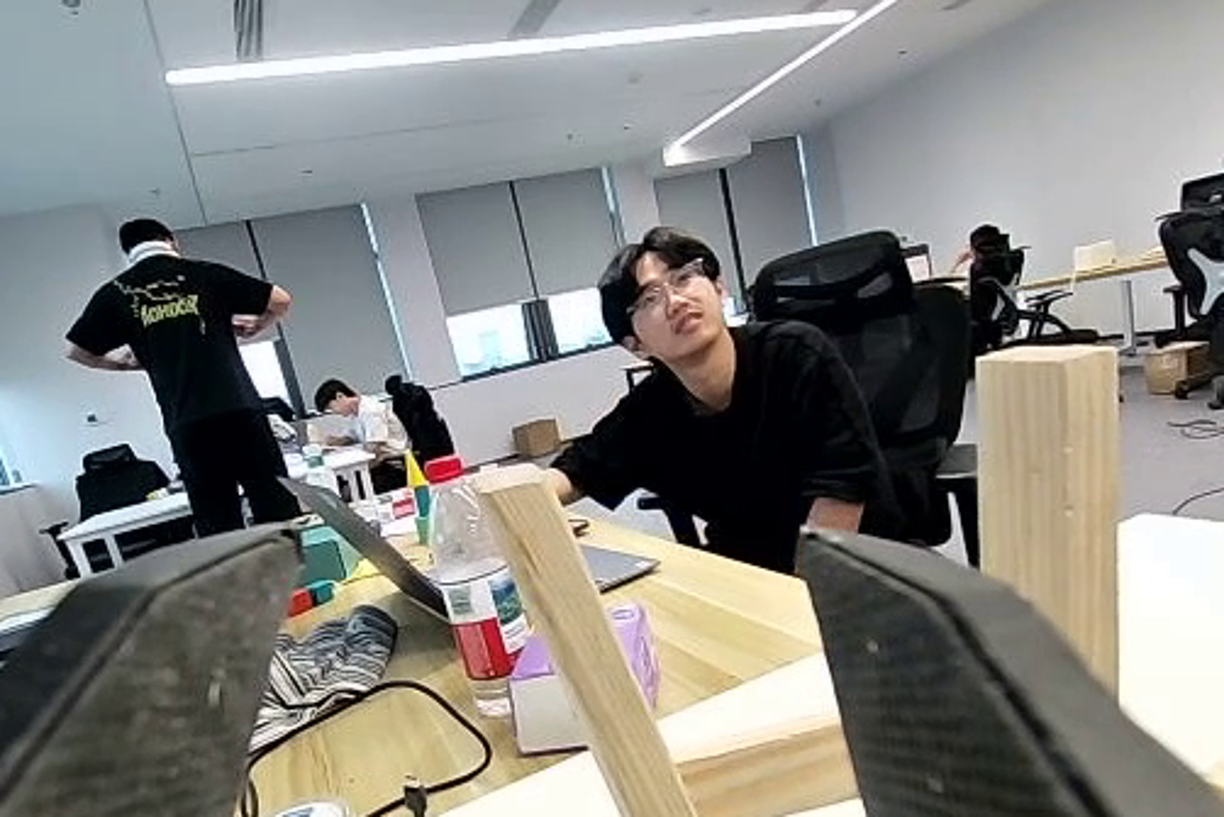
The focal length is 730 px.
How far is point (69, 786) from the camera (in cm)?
5.7
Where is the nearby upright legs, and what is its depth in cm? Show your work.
Position in the image: (618, 774)
Edges: (594, 755), (659, 728)
Span in pixels = √((659 - 594)² + (755 - 728)²) = 70 px
Real span ≈ 1.8 cm
Distance = focal length × real span / span in pixels = 730 × 1.8 / 70 = 18.8 cm
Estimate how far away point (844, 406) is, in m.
1.075
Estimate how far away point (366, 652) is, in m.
0.696
